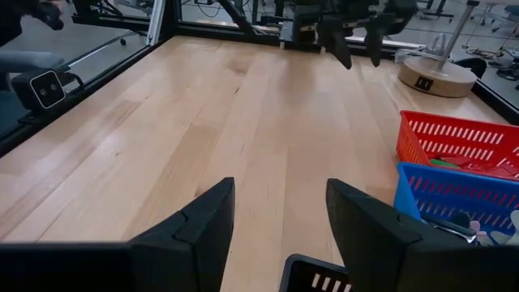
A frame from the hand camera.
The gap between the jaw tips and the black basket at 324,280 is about 99 mm.
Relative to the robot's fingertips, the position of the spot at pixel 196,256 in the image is lower.
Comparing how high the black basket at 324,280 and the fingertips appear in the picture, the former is lower.
